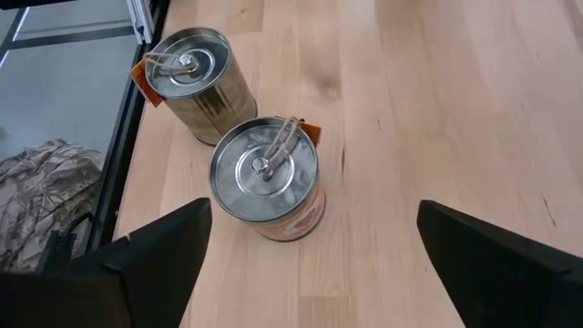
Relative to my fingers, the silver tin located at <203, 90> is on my left.
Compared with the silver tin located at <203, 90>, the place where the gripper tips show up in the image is lower.
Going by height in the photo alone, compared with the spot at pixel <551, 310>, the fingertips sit higher.
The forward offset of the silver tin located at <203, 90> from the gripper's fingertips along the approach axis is 0.14 m.
